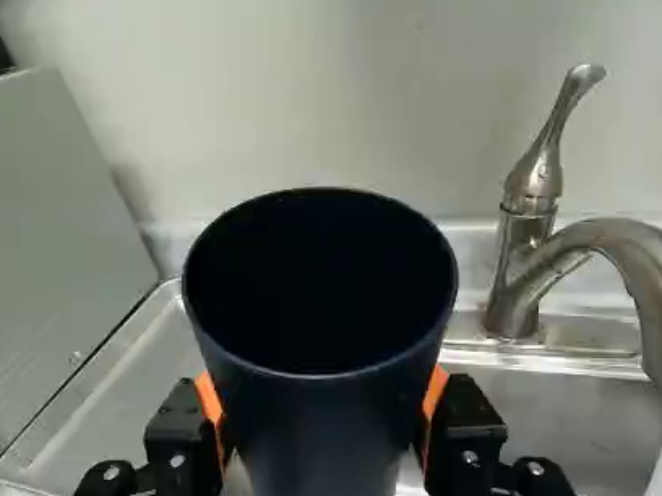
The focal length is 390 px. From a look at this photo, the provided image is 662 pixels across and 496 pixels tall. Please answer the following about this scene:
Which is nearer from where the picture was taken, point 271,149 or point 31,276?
point 31,276

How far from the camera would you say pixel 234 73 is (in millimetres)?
466

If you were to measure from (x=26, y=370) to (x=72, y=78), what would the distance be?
0.37 meters

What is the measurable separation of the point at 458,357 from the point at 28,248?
0.47 m

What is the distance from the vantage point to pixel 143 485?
0.363 ft

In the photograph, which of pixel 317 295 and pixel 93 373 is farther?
pixel 93 373

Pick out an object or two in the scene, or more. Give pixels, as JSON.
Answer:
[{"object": "tall dark cup", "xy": [325, 389]}]

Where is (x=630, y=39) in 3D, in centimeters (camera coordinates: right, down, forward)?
(26.9, -18.6, 37.4)

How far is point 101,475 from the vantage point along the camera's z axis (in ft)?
0.35

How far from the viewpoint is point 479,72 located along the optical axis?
41.4 cm

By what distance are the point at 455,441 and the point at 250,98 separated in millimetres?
451

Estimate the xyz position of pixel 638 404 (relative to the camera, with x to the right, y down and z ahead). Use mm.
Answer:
(311, 159, 385)

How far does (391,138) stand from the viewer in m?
0.47

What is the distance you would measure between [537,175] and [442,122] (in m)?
0.14

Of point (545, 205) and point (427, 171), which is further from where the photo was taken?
point (427, 171)

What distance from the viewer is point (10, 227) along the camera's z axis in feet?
1.21

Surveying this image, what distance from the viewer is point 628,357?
1.278 feet

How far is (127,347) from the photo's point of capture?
50.1 centimetres
